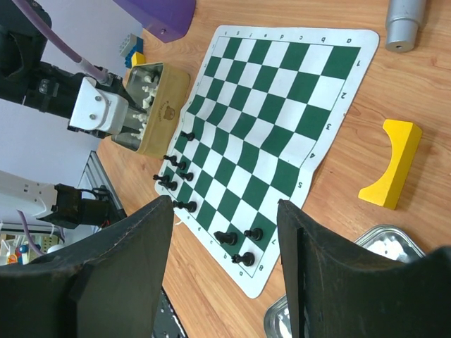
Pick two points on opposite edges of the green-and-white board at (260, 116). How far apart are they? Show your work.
True size: about 33.4 cm
Edges: (201, 242), (302, 28)
Size in the image = sqrt((302 - 201)^2 + (242 - 28)^2) = 237 px
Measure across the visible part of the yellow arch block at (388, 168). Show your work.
True size: about 7.3 cm
Edges: (376, 203), (405, 122)
Size in the image = sqrt((405 - 376)^2 + (203 - 122)^2) = 86 px
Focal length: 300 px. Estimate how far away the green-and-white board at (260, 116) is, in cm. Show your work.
Distance = focal length * true size / size in the image = 300 * 33.4 / 237 = 42.3 cm
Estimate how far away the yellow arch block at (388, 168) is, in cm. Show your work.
Distance = focal length * true size / size in the image = 300 * 7.3 / 86 = 25.5 cm
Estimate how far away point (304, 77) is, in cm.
37.9
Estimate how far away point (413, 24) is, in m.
0.272
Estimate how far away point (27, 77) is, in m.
0.332
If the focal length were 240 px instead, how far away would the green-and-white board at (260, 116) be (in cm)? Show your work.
Distance = focal length * true size / size in the image = 240 * 33.4 / 237 = 33.8 cm
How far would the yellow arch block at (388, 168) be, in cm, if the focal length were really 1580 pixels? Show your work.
Distance = focal length * true size / size in the image = 1580 * 7.3 / 86 = 134.1 cm
